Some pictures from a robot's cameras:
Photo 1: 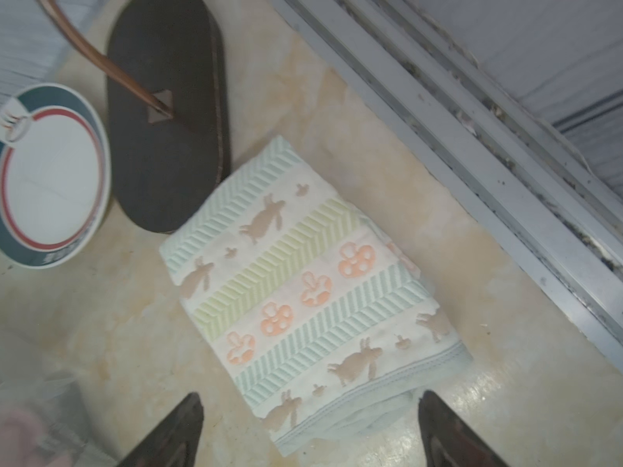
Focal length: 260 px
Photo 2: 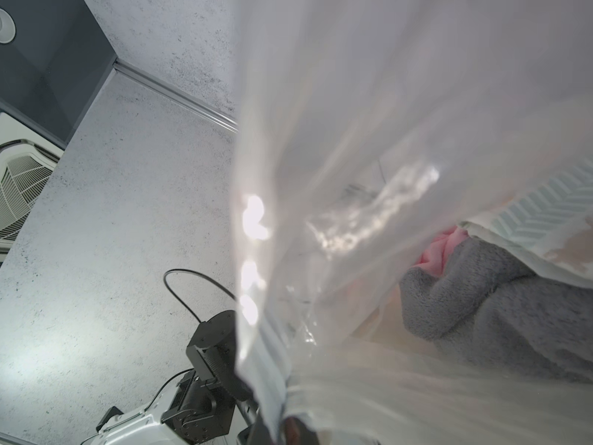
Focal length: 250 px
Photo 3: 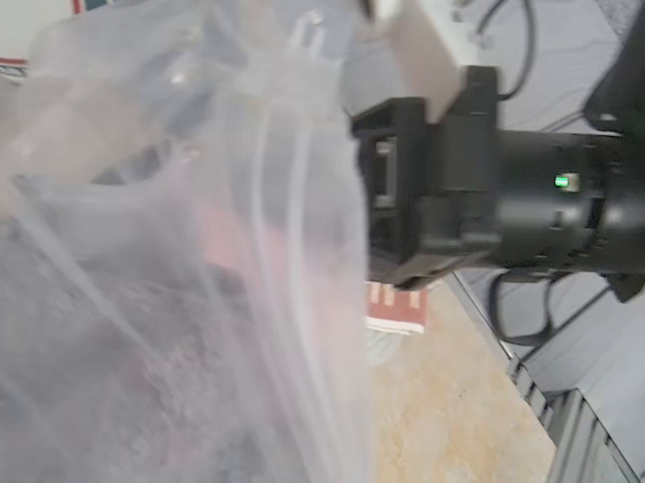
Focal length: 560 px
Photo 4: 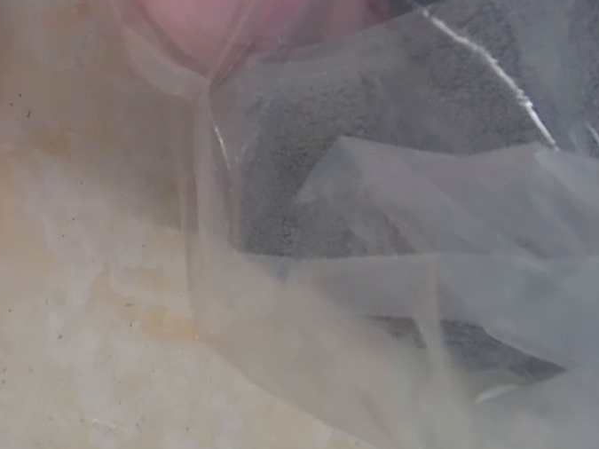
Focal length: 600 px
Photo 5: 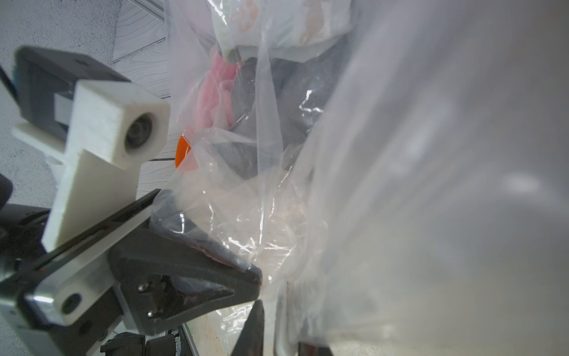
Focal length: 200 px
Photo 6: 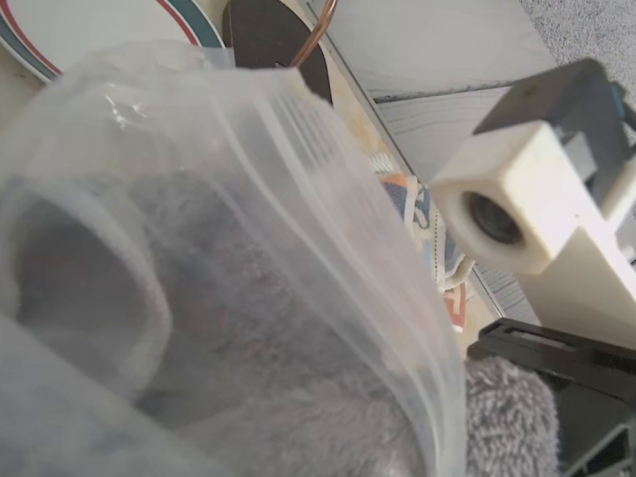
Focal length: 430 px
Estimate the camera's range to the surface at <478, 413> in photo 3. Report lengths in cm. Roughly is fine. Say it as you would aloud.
fifty-seven centimetres

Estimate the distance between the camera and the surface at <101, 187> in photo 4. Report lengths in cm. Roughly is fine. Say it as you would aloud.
twenty-three centimetres

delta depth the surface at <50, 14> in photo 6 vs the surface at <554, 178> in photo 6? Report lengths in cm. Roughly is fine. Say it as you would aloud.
twenty-seven centimetres

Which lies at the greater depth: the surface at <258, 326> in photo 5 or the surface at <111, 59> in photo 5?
the surface at <111, 59> in photo 5

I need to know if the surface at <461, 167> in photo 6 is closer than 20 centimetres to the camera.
yes

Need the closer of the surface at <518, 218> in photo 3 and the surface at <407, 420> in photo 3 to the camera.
the surface at <518, 218> in photo 3

